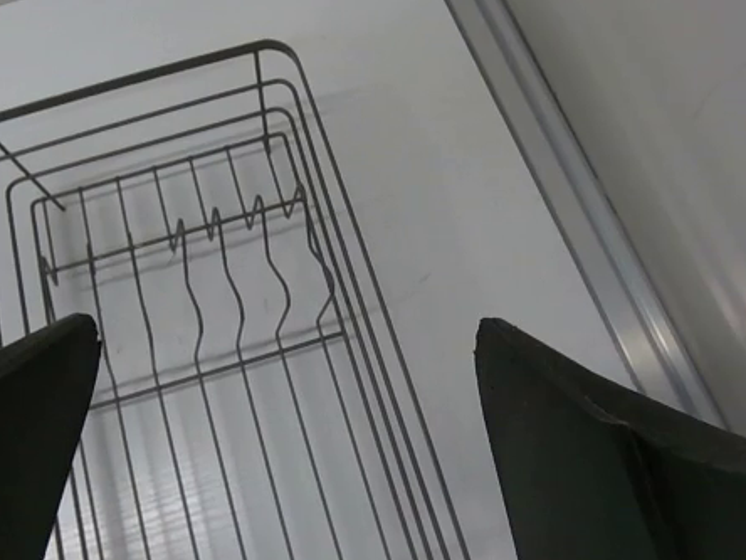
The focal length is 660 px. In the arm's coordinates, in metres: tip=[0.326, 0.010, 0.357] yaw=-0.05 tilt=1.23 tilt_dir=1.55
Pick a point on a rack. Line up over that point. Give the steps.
Rack: at (257, 505)
Spot straight below the gripper: (342, 445)
Error right in the image ~ -0.059 m
Error up in the image ~ -0.040 m
Image right, in the arm's axes = (cos(yaw), sin(yaw)) = (cos(-0.05), sin(-0.05)) = (0.999, -0.050)
Image up, in the arm's axes = (-sin(yaw), cos(yaw)) = (0.050, 0.999)
Move = error right * image right + error up * image up = -0.059 * (0.999, -0.050) + (-0.040) * (0.050, 0.999) = (-0.061, -0.037) m
New position = tip + move = (0.326, 0.010) + (-0.061, -0.037) = (0.265, -0.027) m
Distance to move = sqrt((-0.061)**2 + (-0.037)**2) = 0.071 m
Lined up already (within 0.02 m)? 0.071 >= 0.02, so no
